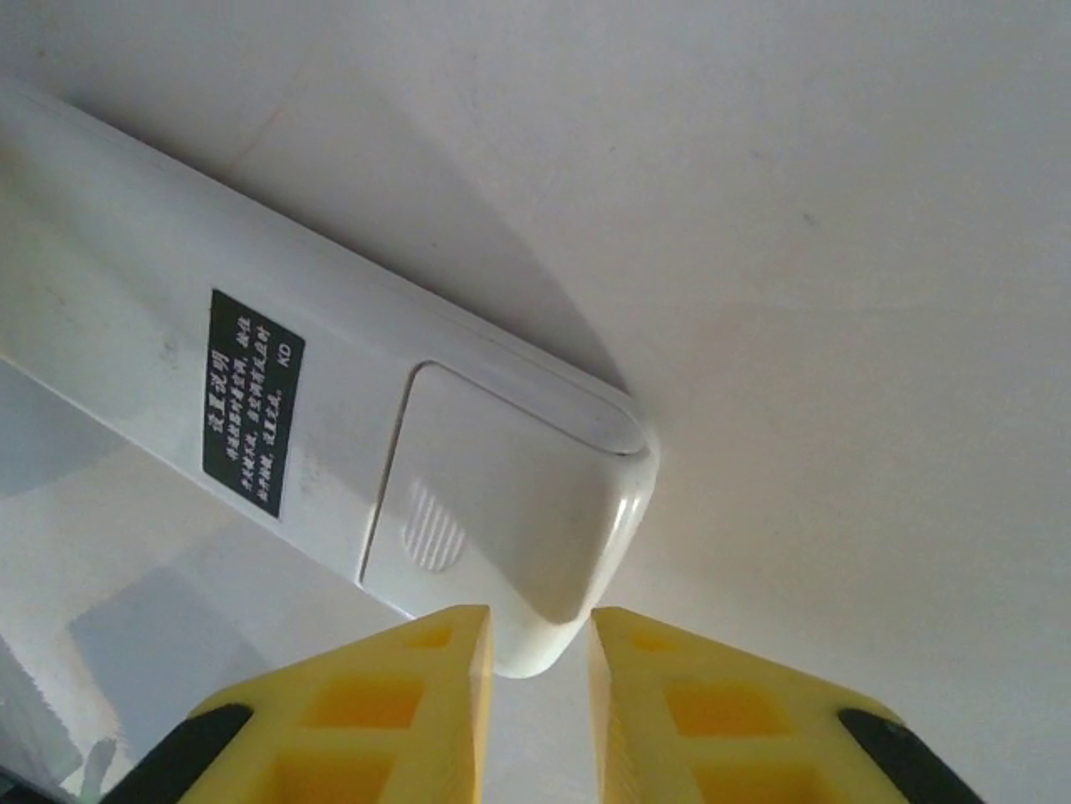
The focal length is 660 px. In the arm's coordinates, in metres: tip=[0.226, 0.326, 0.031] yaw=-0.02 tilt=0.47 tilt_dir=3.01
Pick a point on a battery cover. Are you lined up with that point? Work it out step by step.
Battery cover: pixel (486, 503)
Going straight down, the gripper lands at: (546, 630)
Offset right in the image ≈ -0.009 m
Offset up in the image ≈ 0.019 m
Image right, in the arm's axes = (cos(yaw), sin(yaw)) = (cos(-0.02), sin(-0.02)) = (1.000, -0.020)
Image up, in the arm's axes = (-sin(yaw), cos(yaw)) = (0.020, 1.000)
Move = offset right × image right + offset up × image up = -0.009 × (1.000, -0.020) + 0.019 × (0.020, 1.000) = (-0.009, 0.019) m
Target = tip + move = (0.226, 0.326) + (-0.009, 0.019) = (0.217, 0.345) m
Length of the move = √((-0.009)² + 0.019²) = 0.021 m
Lined up (within 0.02 m)? 0.021 ≥ 0.02, so no
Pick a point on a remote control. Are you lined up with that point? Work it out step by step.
Remote control: pixel (360, 377)
Going straight down, the gripper lands at: (546, 630)
Offset right in the image ≈ -0.028 m
Offset up in the image ≈ 0.034 m
Image right, in the arm's axes = (cos(yaw), sin(yaw)) = (cos(-0.02), sin(-0.02)) = (1.000, -0.020)
Image up, in the arm's axes = (-sin(yaw), cos(yaw)) = (0.020, 1.000)
Move = offset right × image right + offset up × image up = -0.028 × (1.000, -0.020) + 0.034 × (0.020, 1.000) = (-0.027, 0.035) m
Target = tip + move = (0.226, 0.326) + (-0.027, 0.035) = (0.199, 0.361) m
Length of the move = √((-0.027)² + 0.035²) = 0.044 m
Lined up (within 0.02 m)? 0.044 ≥ 0.02, so no
